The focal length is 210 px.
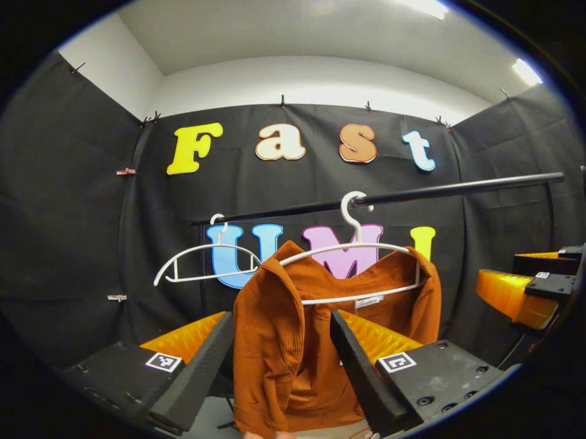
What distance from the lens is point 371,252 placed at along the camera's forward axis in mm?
866

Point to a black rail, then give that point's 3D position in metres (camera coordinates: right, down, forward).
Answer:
(418,192), at (0.186, -0.044, 0.261)

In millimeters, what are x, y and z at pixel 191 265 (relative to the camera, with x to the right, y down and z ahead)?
(-467, 241, 854)

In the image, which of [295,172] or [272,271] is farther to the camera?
[295,172]

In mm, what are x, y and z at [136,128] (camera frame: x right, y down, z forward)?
(-995, -672, 917)

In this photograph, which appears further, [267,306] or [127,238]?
[127,238]

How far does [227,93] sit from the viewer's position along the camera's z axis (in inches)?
43.23

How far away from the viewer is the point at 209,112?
98.8 centimetres

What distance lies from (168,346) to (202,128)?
117.6 cm

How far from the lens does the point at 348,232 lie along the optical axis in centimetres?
88.8

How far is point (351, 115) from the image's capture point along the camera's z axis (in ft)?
3.178

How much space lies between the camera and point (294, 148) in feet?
3.161

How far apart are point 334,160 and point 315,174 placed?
0.412 ft

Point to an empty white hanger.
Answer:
(205, 260)

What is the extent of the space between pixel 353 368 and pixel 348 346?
0.019 metres

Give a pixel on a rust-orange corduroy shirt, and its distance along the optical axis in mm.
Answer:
(283, 344), 253 mm

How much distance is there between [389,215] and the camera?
88.9 cm

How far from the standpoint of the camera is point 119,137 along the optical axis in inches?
31.51

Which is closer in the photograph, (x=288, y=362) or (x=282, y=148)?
(x=288, y=362)

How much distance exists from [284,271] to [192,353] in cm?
20.0
